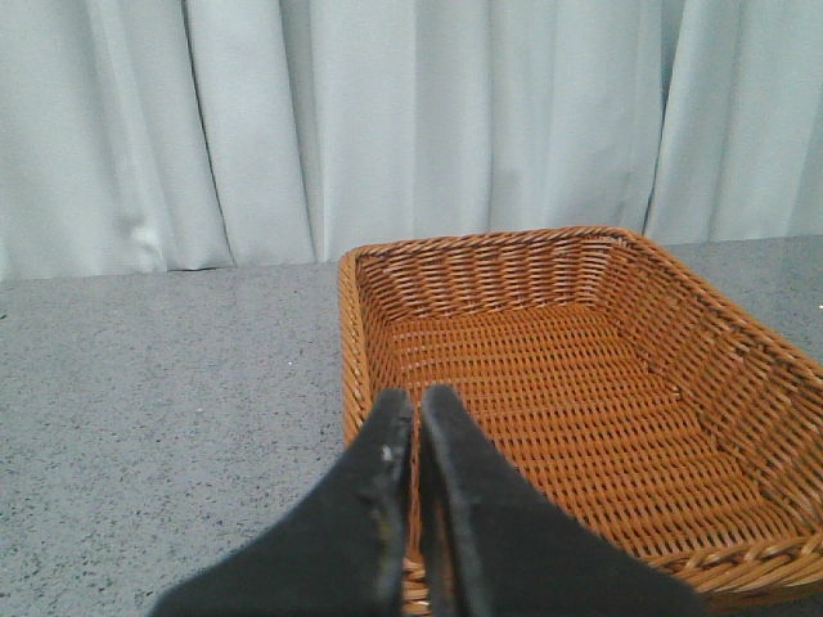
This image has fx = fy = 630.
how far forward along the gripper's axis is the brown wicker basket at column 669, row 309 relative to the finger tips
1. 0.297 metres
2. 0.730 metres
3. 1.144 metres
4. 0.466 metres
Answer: 1. 0.297 metres
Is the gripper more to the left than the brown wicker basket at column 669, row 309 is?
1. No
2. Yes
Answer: 2. Yes
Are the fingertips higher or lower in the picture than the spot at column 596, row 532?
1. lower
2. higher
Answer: 2. higher
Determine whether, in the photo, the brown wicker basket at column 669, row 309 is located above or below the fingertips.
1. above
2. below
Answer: 1. above
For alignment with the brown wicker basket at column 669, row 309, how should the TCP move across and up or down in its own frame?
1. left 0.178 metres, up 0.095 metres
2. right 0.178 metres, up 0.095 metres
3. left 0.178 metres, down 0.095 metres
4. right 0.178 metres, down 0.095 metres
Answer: 4. right 0.178 metres, down 0.095 metres
